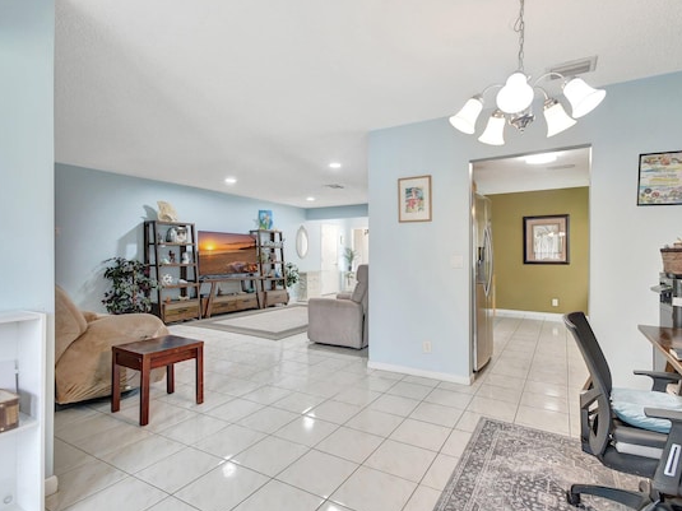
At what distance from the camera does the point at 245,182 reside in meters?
6.35

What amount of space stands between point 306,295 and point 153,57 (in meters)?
7.38

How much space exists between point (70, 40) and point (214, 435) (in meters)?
2.61

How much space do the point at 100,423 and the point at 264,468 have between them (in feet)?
4.66

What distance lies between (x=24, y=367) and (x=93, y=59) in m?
1.92

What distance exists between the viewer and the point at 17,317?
1.55 meters

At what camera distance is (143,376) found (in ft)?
8.49

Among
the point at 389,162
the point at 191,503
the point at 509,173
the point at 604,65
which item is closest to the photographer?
the point at 191,503

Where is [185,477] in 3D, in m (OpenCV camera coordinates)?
(-0.84, 1.21, 1.98)

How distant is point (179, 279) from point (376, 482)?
19.0 ft

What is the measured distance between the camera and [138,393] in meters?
3.26

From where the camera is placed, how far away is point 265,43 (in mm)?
2133

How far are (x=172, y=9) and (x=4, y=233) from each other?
1.35m

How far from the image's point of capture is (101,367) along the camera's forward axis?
2.95 metres

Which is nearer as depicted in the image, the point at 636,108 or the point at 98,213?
the point at 636,108

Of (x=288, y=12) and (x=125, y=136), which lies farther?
(x=125, y=136)

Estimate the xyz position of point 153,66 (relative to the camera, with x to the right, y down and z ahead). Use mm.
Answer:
(-1253, -1271, 2452)

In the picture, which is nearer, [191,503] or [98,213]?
[191,503]

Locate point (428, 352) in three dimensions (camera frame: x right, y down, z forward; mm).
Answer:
(859, 936, 3359)

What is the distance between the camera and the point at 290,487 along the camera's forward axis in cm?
186

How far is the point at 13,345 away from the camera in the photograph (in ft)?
5.63

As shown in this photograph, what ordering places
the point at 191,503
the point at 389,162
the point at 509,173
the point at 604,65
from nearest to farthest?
the point at 191,503 < the point at 604,65 < the point at 389,162 < the point at 509,173

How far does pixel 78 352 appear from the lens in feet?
9.33
